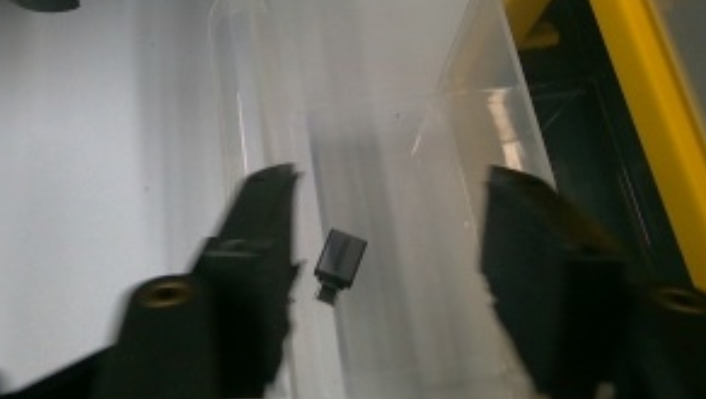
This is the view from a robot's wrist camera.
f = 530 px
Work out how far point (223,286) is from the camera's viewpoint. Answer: Depth: 74 mm.
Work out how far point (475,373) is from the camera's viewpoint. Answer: Depth: 215 mm.
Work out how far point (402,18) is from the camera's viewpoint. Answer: Depth: 159 mm.
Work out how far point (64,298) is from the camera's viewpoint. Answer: Depth: 212 mm.
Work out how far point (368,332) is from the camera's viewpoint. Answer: Depth: 216 mm.
